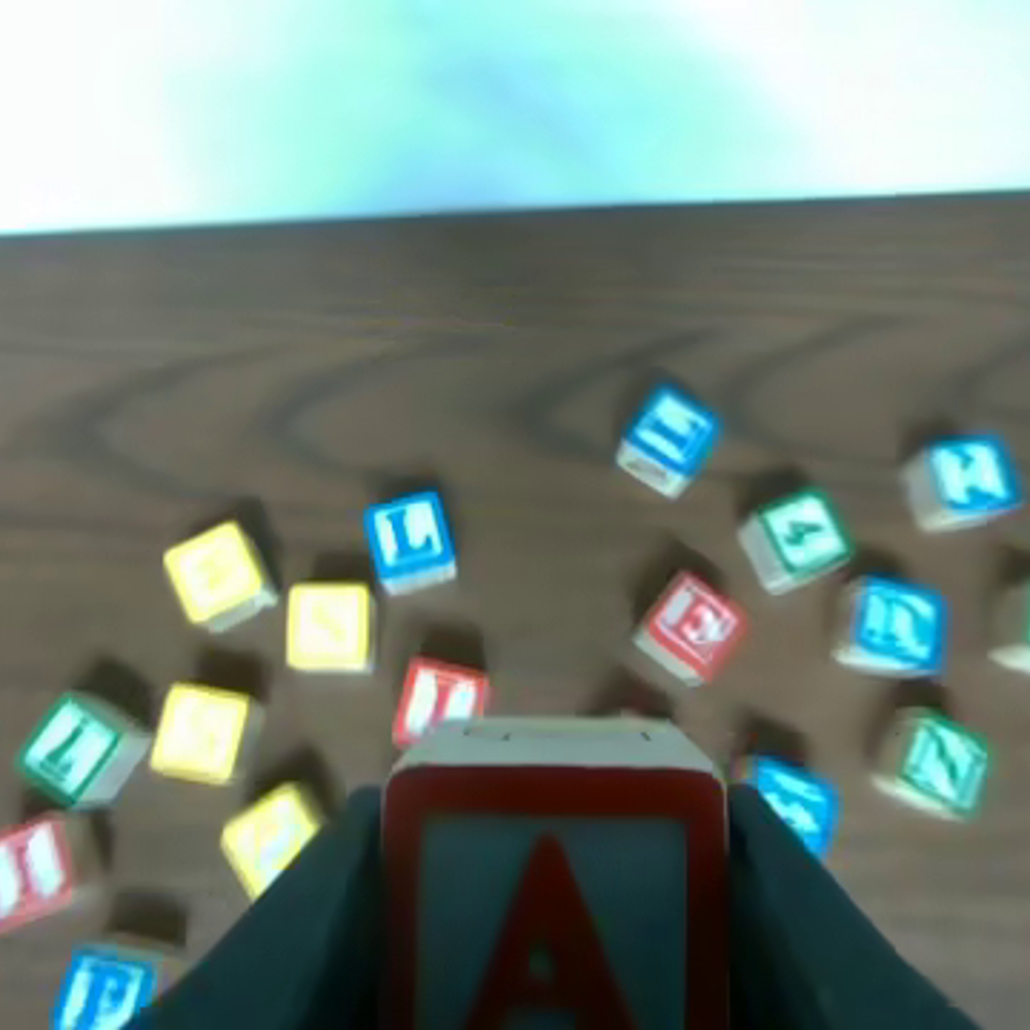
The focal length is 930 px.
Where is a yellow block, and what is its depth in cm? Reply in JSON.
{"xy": [201, 713], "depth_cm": 34.4}
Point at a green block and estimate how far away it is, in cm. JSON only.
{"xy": [945, 762], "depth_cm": 35.0}
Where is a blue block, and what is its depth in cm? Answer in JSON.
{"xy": [805, 796], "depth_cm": 34.4}
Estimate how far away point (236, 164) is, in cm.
39.8
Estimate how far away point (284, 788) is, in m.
0.34
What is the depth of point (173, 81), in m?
0.35
